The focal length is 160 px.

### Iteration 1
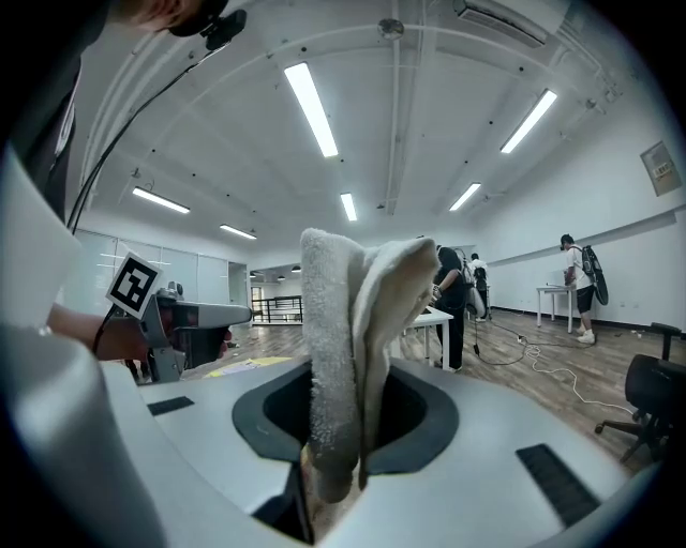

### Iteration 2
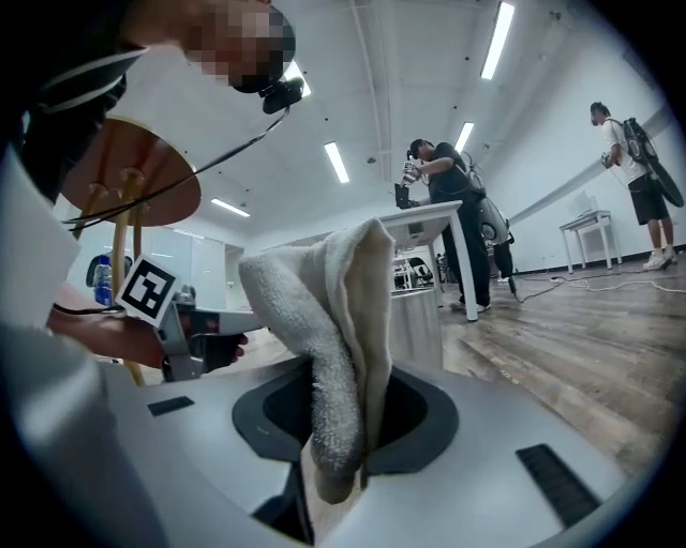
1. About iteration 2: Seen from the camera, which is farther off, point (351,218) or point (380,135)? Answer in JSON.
{"result": "point (351,218)"}
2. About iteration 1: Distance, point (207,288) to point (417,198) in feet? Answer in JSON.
{"result_ft": 21.3}

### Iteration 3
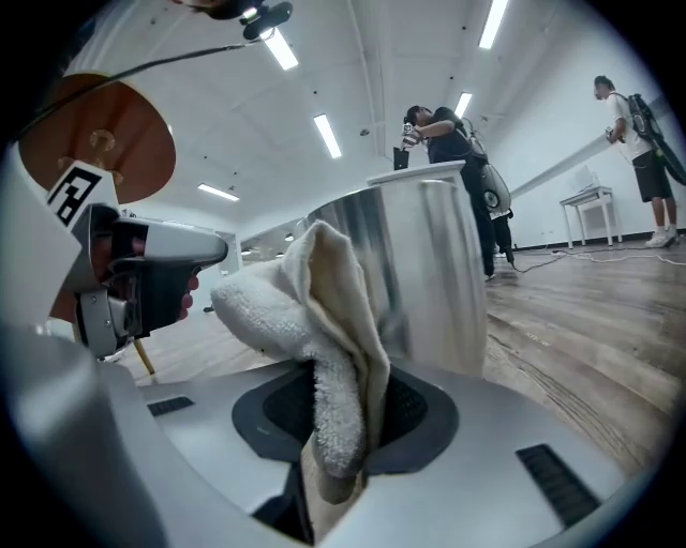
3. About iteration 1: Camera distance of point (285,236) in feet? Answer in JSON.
{"result_ft": 17.8}
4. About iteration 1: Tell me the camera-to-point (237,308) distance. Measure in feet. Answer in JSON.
{"result_ft": 0.6}

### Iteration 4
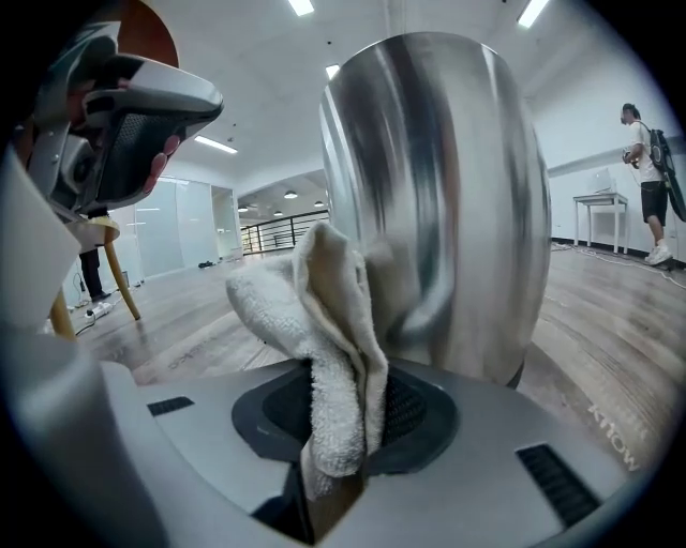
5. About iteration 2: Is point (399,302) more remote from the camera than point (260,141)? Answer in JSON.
{"result": false}
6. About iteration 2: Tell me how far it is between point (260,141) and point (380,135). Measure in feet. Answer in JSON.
{"result_ft": 8.7}

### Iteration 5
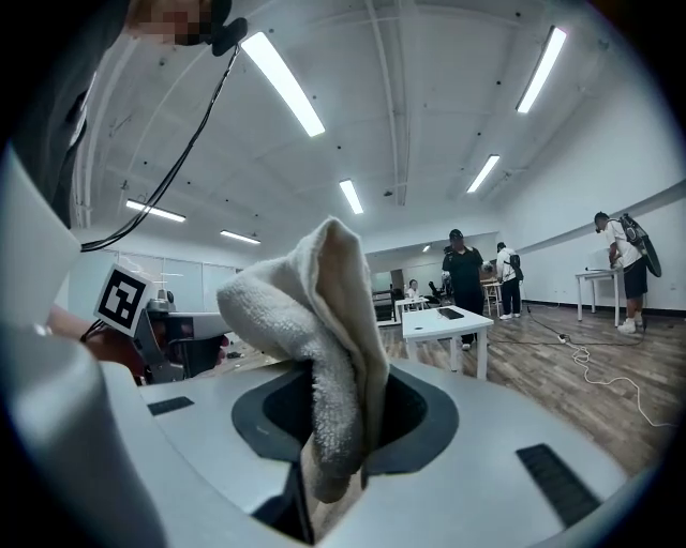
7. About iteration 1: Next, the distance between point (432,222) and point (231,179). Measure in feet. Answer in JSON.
{"result_ft": 18.7}
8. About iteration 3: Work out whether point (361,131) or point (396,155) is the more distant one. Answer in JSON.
{"result": "point (361,131)"}
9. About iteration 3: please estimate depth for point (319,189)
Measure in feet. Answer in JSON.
{"result_ft": 14.7}
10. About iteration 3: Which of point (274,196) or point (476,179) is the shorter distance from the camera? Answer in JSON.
{"result": "point (476,179)"}
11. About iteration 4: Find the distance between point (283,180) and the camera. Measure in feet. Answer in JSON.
{"result_ft": 14.1}
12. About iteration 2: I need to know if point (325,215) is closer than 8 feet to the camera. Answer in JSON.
{"result": false}
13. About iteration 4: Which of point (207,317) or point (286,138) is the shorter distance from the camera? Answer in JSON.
{"result": "point (207,317)"}
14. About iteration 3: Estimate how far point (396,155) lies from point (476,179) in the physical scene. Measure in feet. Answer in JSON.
{"result_ft": 2.1}
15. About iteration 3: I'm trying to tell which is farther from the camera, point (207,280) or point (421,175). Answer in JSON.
{"result": "point (207,280)"}
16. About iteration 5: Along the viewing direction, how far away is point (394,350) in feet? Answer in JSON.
{"result_ft": 8.3}
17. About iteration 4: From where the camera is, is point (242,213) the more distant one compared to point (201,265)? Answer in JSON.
{"result": true}
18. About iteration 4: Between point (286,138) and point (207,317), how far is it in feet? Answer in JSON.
{"result_ft": 17.7}
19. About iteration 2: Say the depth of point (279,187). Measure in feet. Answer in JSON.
{"result_ft": 14.3}
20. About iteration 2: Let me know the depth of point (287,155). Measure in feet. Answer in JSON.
{"result_ft": 10.7}
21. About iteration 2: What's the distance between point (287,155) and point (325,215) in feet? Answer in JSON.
{"result_ft": 6.7}
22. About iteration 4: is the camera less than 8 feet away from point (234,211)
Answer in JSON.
{"result": false}
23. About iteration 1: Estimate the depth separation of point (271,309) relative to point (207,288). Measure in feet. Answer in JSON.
{"result_ft": 5.3}
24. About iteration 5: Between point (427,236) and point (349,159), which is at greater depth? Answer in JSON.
{"result": "point (427,236)"}
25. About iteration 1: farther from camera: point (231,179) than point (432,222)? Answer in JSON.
{"result": false}
